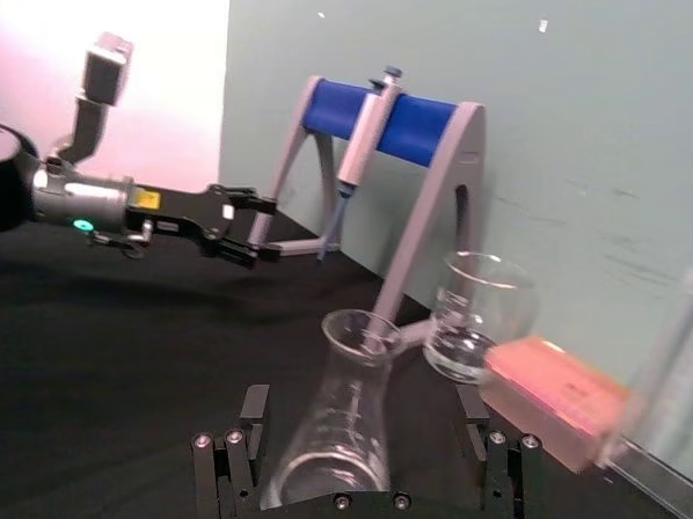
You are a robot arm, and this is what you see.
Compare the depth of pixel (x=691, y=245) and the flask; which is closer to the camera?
flask
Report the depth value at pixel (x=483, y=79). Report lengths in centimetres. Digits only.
53.2
